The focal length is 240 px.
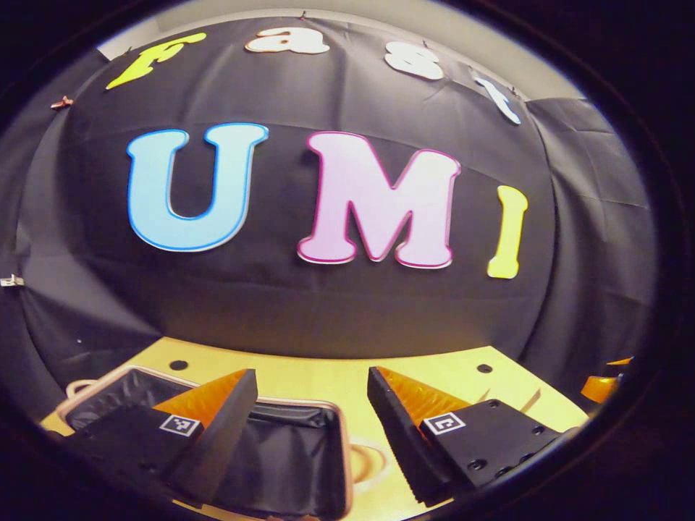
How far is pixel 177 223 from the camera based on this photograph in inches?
14.97

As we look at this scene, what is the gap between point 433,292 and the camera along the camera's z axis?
0.558 m

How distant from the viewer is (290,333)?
54.0cm

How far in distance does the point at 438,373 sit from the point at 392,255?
41.0cm

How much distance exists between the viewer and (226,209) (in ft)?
1.323

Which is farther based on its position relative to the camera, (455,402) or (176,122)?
(176,122)

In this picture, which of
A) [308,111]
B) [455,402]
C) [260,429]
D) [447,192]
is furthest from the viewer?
[447,192]

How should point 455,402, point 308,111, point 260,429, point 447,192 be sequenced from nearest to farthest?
1. point 455,402
2. point 260,429
3. point 308,111
4. point 447,192

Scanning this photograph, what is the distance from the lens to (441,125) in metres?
0.477

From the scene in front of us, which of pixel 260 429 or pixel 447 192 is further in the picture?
pixel 447 192

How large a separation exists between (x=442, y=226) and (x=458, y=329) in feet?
1.169

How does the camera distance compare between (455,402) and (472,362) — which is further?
(472,362)

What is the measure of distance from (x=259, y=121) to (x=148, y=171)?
277mm

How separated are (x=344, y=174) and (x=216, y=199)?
266mm

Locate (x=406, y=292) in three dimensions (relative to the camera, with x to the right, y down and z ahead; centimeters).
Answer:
(14.6, 8.8, 54.8)

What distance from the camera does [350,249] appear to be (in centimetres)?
48.5

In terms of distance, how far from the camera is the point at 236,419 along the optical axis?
78mm

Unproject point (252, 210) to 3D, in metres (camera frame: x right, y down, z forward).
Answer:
(-0.189, -0.116, 0.428)

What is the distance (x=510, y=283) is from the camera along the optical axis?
24.17 inches

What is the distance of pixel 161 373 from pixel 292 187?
52.1 cm

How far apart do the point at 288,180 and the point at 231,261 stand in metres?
0.229

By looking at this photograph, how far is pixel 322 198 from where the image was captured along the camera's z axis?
1.455 feet

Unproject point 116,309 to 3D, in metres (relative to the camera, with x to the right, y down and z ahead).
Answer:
(-0.679, 0.167, 0.416)
